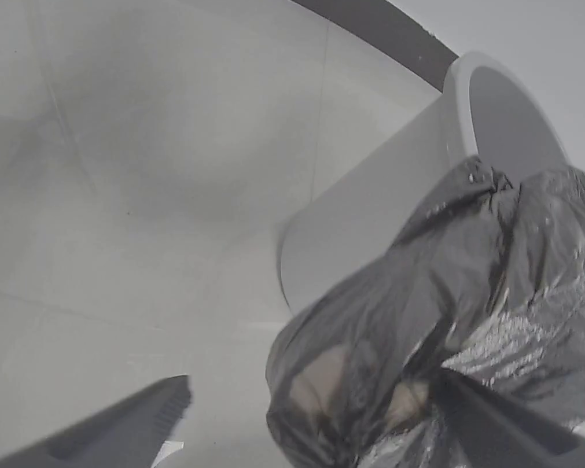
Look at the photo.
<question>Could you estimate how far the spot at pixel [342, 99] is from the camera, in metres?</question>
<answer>0.432 metres</answer>
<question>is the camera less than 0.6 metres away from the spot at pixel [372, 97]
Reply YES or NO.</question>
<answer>YES</answer>
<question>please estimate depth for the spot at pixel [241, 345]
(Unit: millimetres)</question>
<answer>280 millimetres</answer>
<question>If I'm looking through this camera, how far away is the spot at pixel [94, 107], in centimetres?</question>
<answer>26.4 centimetres</answer>
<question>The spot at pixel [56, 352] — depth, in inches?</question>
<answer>8.1 inches</answer>
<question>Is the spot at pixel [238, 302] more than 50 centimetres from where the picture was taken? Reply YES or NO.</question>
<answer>NO</answer>
